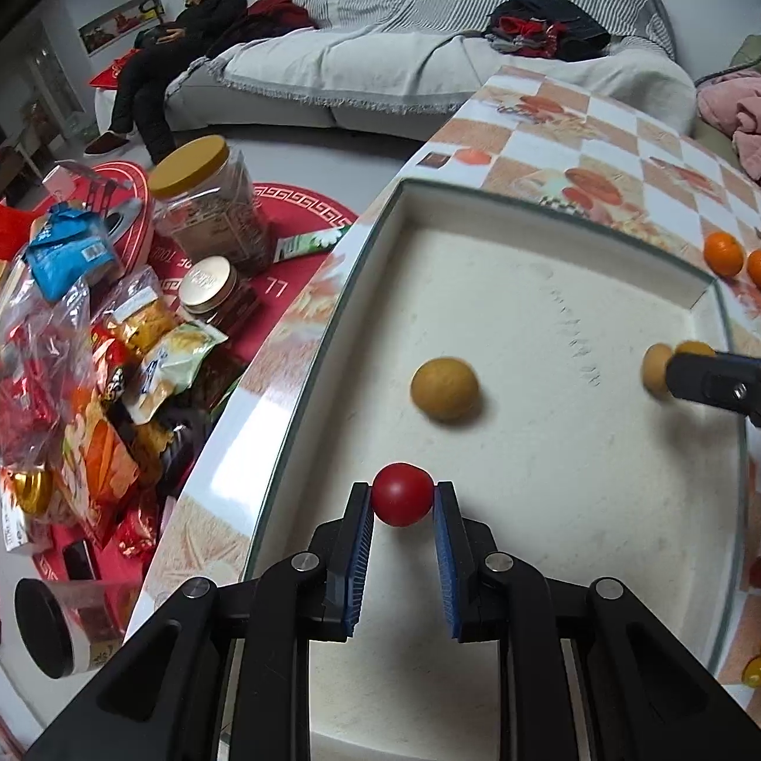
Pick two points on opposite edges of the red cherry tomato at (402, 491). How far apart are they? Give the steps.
True span: about 2.1 cm
Endpoints: (400, 526), (404, 463)
Span in pixels = sqrt((404 - 400)^2 + (526 - 463)^2) = 63 px
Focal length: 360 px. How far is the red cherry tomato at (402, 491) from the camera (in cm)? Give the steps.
Distance from the camera = focal length * true span / span in pixels = 360 * 2.1 / 63 = 12.0 cm
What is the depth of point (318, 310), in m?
0.190
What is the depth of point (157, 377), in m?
0.287
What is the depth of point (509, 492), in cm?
14.7
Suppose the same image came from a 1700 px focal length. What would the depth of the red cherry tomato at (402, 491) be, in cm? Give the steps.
Distance from the camera = focal length * true span / span in pixels = 1700 * 2.1 / 63 = 56.7 cm
